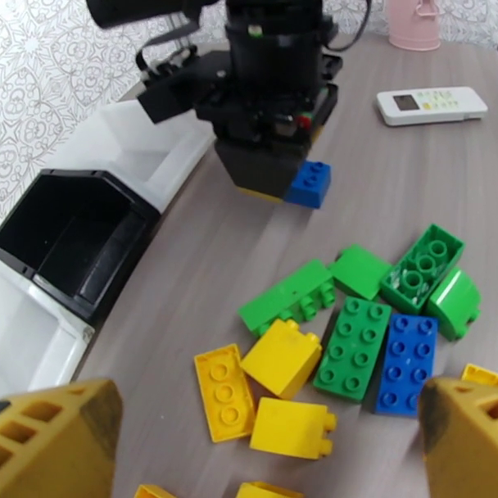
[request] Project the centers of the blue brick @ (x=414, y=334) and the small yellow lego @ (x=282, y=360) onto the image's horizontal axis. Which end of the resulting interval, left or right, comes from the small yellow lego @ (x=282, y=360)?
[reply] left
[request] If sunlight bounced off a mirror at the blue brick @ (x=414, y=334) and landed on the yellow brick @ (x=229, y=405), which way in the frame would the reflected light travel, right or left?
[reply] left
